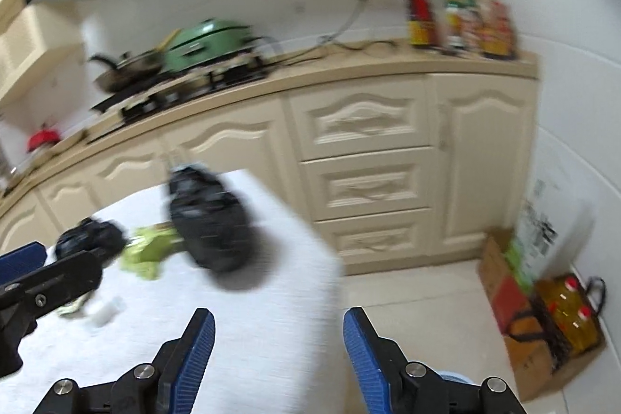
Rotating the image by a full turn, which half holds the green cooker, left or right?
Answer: left
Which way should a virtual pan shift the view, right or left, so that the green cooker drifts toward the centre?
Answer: left
